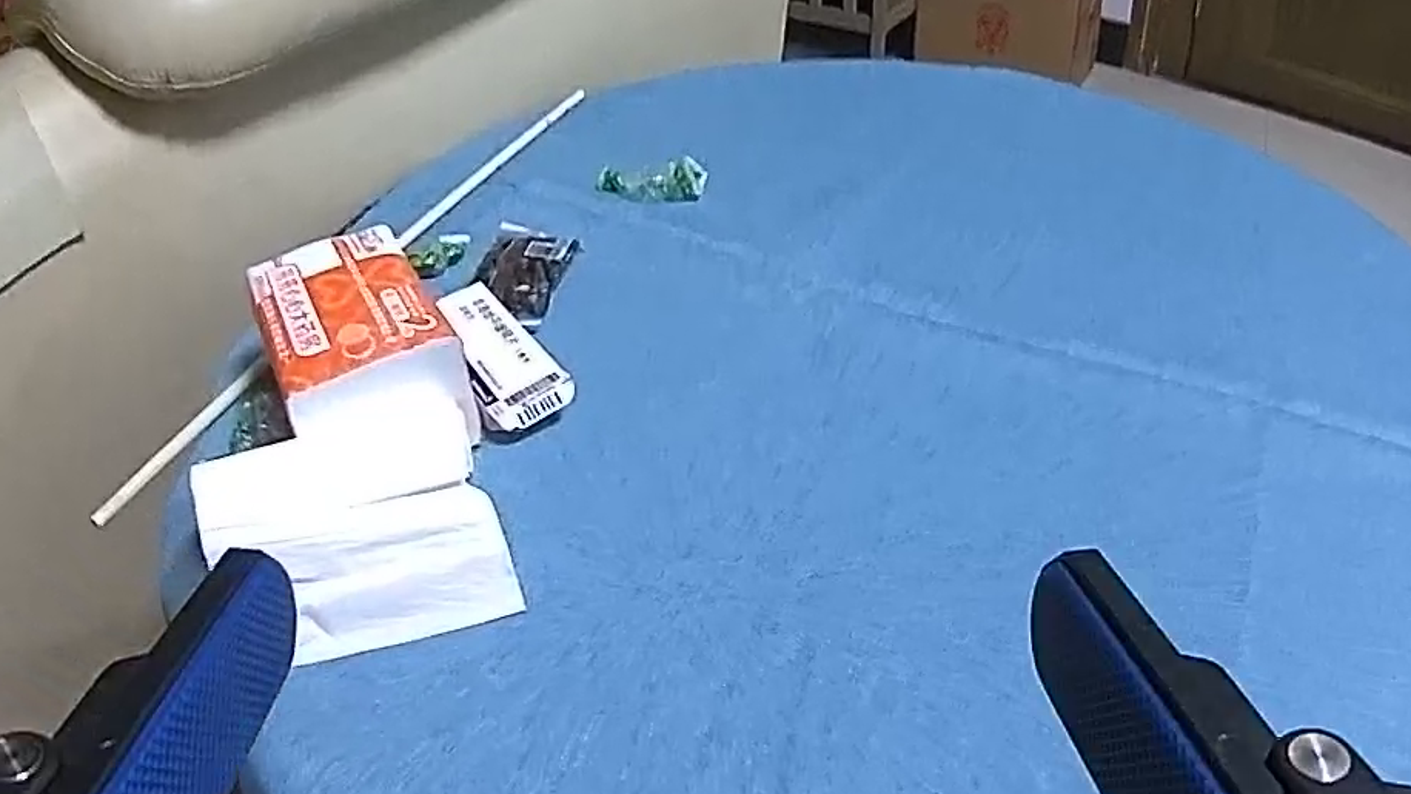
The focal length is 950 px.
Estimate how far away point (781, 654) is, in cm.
36.2
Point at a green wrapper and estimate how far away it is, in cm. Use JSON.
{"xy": [652, 178], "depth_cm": 68.9}
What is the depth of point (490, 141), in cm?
76.8
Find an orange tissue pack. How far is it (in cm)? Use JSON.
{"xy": [351, 319], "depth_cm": 44.2}
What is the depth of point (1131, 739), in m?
0.083
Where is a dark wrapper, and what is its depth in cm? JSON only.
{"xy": [529, 270], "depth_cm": 59.0}
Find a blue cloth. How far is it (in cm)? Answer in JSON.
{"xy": [891, 474], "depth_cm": 44.3}
